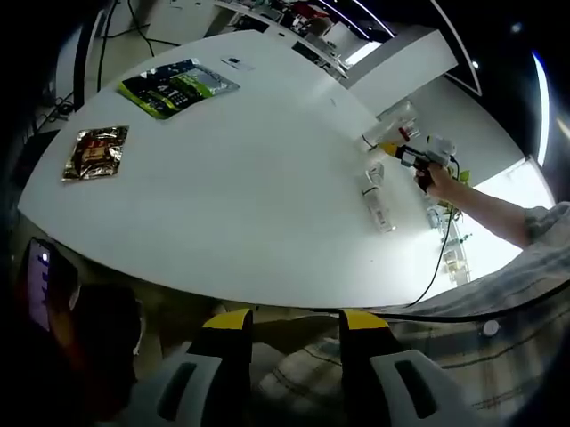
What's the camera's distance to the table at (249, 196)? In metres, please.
approx. 0.171 metres
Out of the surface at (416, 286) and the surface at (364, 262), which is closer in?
the surface at (364, 262)
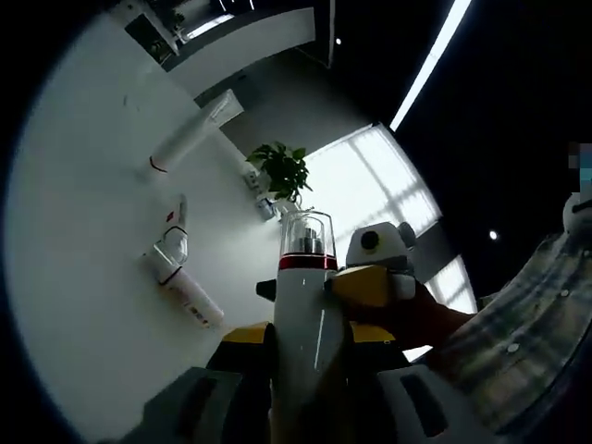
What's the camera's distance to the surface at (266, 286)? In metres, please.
approx. 0.139 metres
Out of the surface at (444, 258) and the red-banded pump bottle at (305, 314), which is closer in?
the red-banded pump bottle at (305, 314)
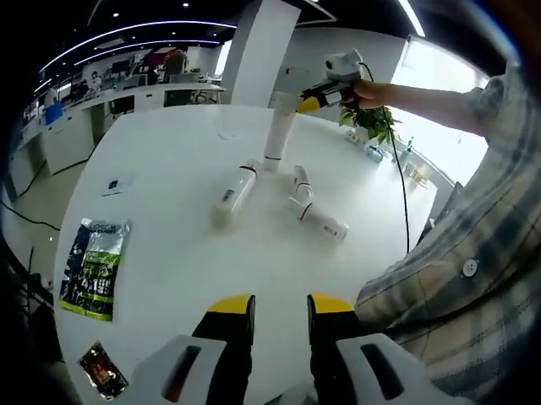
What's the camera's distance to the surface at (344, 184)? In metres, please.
approx. 0.476 metres
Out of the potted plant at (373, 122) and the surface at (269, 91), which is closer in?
the potted plant at (373, 122)
